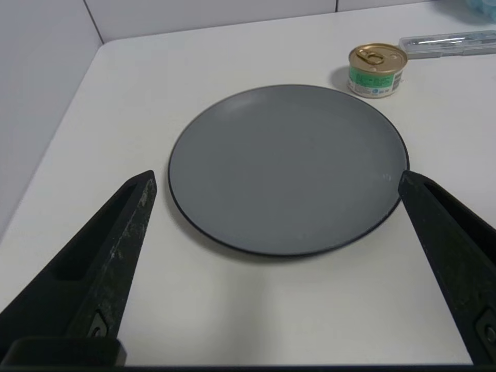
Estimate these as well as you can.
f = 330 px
Estimate the small gold-lidded can at pixel (x=377, y=70)'s real width, not how big it looks in the image.
The small gold-lidded can at pixel (x=377, y=70) is approximately 2.3 in in width.

What distance separates the gray plate at pixel (x=288, y=168) from the camera?
The gray plate at pixel (x=288, y=168) appears at a camera distance of 12.9 in.

How far is the small gold-lidded can at pixel (x=377, y=70) from where the picture was taken?
By my estimate, the small gold-lidded can at pixel (x=377, y=70) is 14.5 in from the camera.

